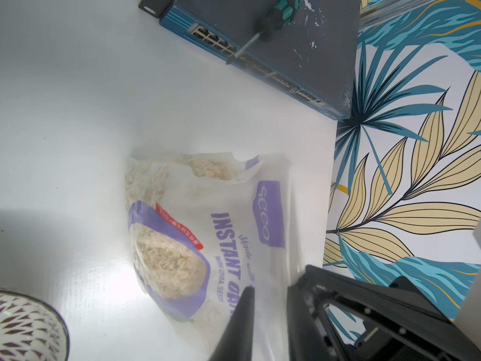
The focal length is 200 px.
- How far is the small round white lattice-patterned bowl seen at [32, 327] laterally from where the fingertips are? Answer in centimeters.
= 18.1 left
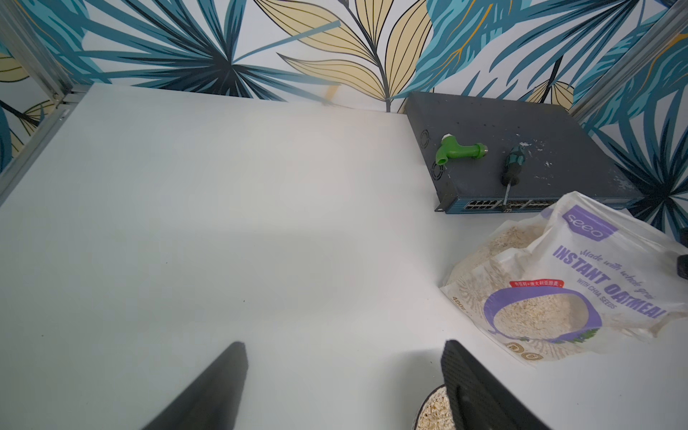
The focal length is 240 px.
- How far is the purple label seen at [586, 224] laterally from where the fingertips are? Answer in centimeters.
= 20.9 right
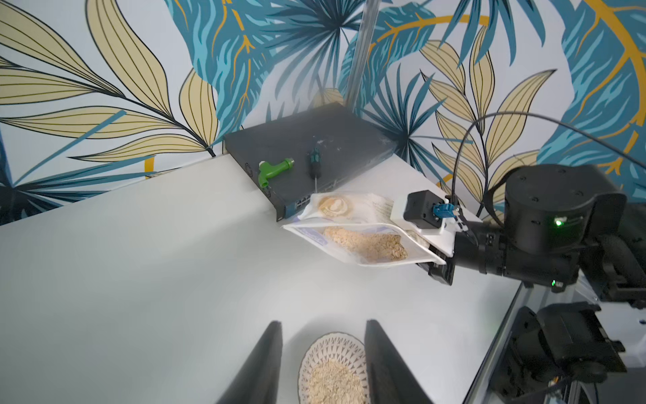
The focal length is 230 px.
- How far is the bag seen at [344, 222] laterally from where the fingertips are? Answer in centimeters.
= 2.6 right
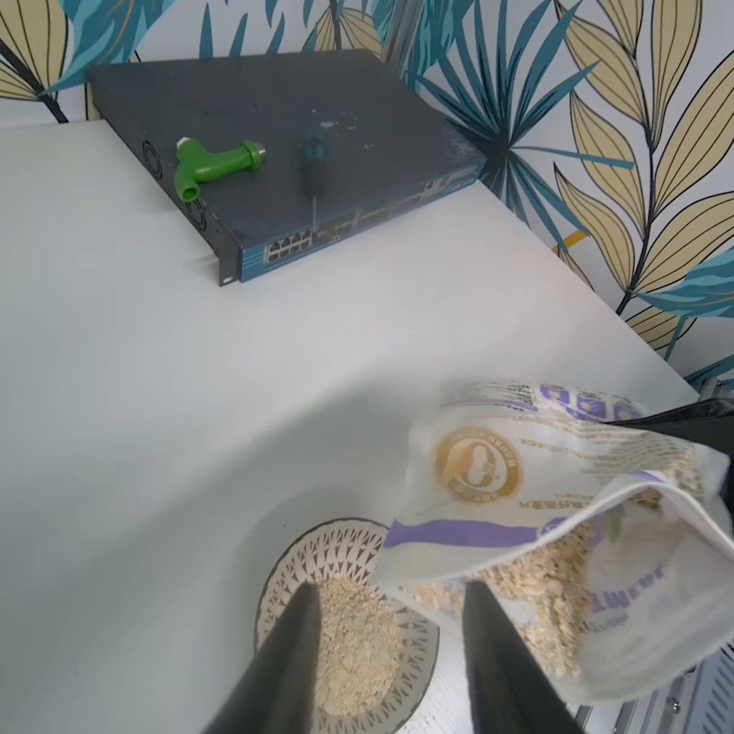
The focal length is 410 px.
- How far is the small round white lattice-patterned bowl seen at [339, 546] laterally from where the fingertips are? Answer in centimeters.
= 3.5 left
